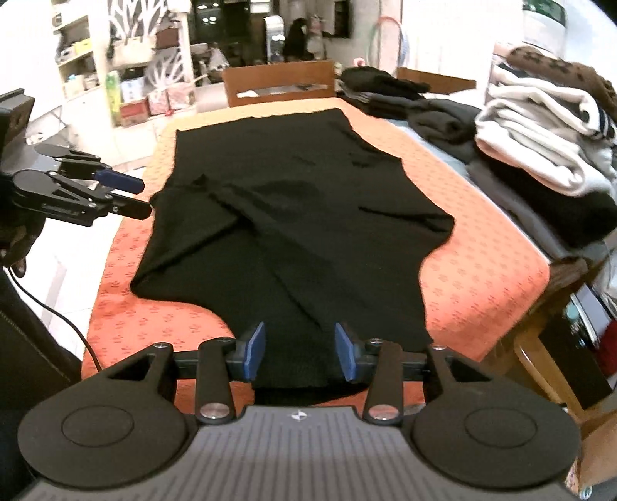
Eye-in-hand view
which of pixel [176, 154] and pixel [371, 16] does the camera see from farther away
Pixel [371, 16] is more distant.
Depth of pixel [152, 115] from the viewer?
Close to 201.2cm.
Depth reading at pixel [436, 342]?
Looks like 27.7cm.
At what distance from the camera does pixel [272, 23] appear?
I'd say 365.3cm.
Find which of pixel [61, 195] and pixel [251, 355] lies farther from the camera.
Farther: pixel [61, 195]
